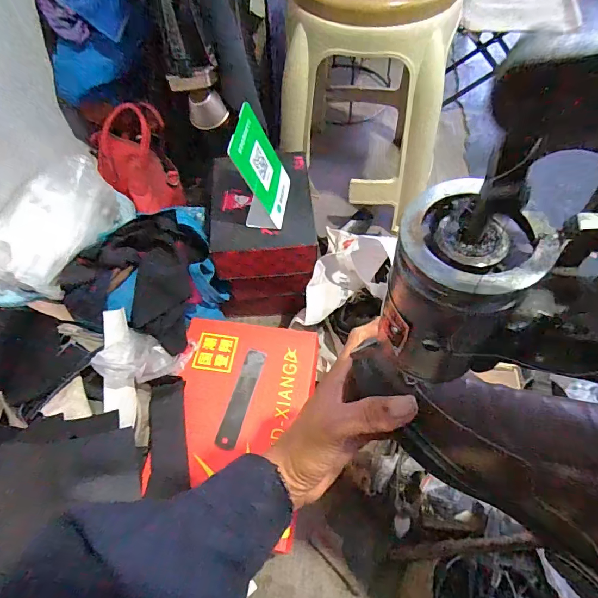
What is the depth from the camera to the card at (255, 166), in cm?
61.9
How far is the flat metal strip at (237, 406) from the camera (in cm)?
63.5
